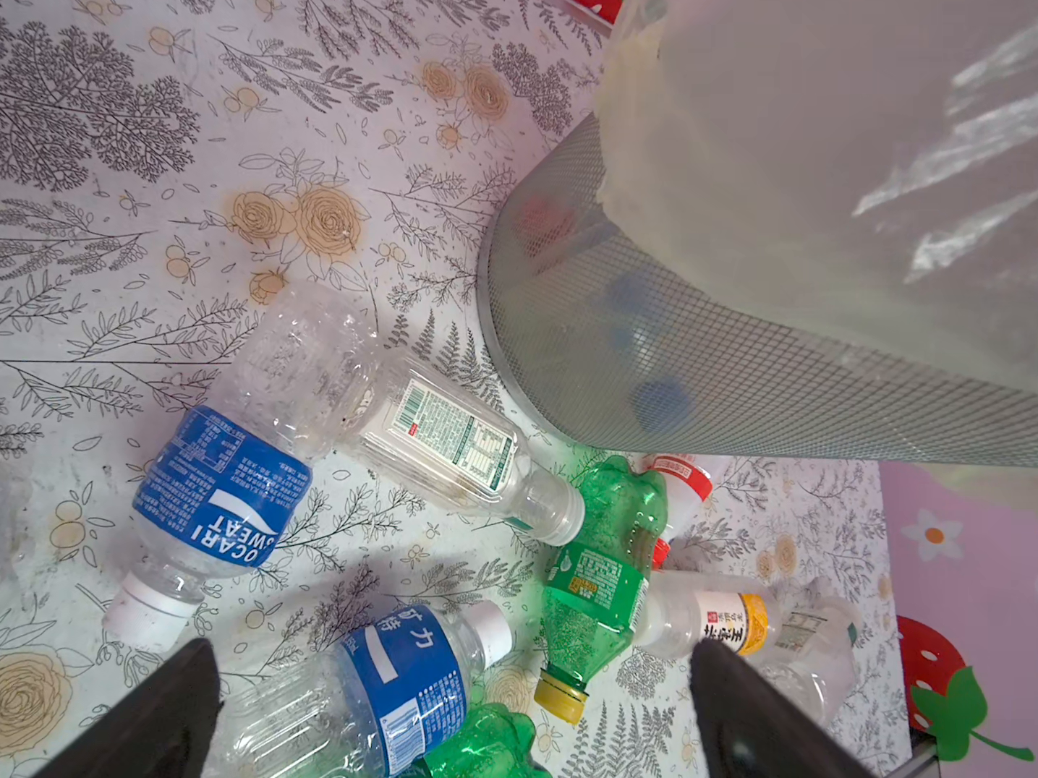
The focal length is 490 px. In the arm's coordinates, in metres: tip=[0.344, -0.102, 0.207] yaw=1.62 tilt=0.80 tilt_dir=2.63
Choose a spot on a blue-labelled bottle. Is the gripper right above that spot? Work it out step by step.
Blue-labelled bottle: pixel (226, 484)
Going straight down, the gripper lands at: (277, 554)
Gap right in the picture ≈ -0.032 m
Gap up in the picture ≈ 0.035 m
Picture right, in the arm's axes = (cos(yaw), sin(yaw)) = (cos(1.62), sin(1.62)) = (-0.049, 0.999)
Picture up, in the arm's axes = (-sin(yaw), cos(yaw)) = (-0.999, -0.049)
Move = gap right · picture right + gap up · picture up = -0.032 · (-0.049, 0.999) + 0.035 · (-0.999, -0.049) = (-0.033, -0.034) m
New position = tip + move = (0.344, -0.102) + (-0.033, -0.034) = (0.311, -0.136) m
Distance to move = √((-0.033)² + (-0.034)²) = 0.047 m
Lined up (within 0.02 m)? 0.047 ≥ 0.02, so no
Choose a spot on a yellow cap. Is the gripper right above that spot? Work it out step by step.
Yellow cap: pixel (558, 698)
Going straight down, the gripper lands at: (277, 554)
Gap right in the picture ≈ 0.165 m
Gap up in the picture ≈ -0.087 m
Picture right, in the arm's axes = (cos(yaw), sin(yaw)) = (cos(1.62), sin(1.62)) = (-0.049, 0.999)
Picture up, in the arm's axes = (-sin(yaw), cos(yaw)) = (-0.999, -0.049)
Move = gap right · picture right + gap up · picture up = 0.165 · (-0.049, 0.999) + (-0.087) · (-0.999, -0.049) = (0.079, 0.169) m
New position = tip + move = (0.344, -0.102) + (0.079, 0.169) = (0.423, 0.067) m
Distance to move = √(0.079² + 0.169²) = 0.187 m
Lined up (within 0.02 m)? 0.187 ≥ 0.02, so no
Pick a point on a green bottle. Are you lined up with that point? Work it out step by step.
Green bottle: pixel (597, 578)
Going straight down, the gripper lands at: (277, 554)
Gap right in the picture ≈ 0.187 m
Gap up in the picture ≈ -0.021 m
Picture right, in the arm's axes = (cos(yaw), sin(yaw)) = (cos(1.62), sin(1.62)) = (-0.049, 0.999)
Picture up, in the arm's axes = (-sin(yaw), cos(yaw)) = (-0.999, -0.049)
Move = gap right · picture right + gap up · picture up = 0.187 · (-0.049, 0.999) + (-0.021) · (-0.999, -0.049) = (0.012, 0.188) m
New position = tip + move = (0.344, -0.102) + (0.012, 0.188) = (0.356, 0.086) m
Distance to move = √(0.012² + 0.188²) = 0.188 m
Lined up (within 0.02 m)? 0.188 ≥ 0.02, so no
